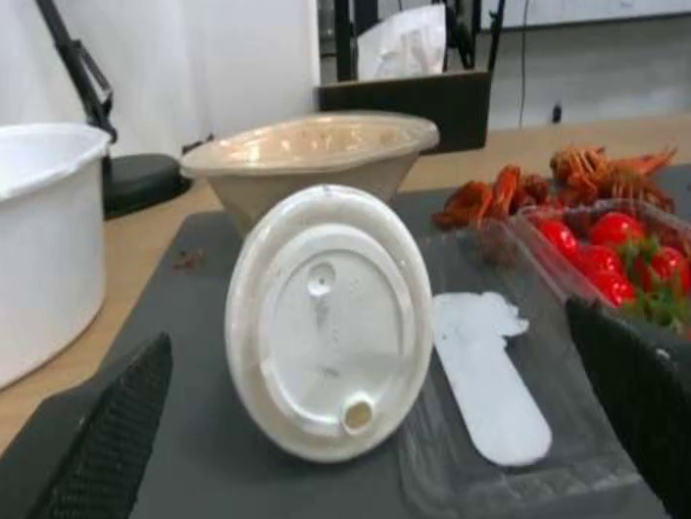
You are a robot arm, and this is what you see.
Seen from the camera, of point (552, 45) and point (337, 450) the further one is point (552, 45).
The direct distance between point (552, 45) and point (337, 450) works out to 2.96m.
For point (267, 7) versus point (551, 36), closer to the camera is point (267, 7).
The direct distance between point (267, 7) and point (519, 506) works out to 0.59m.
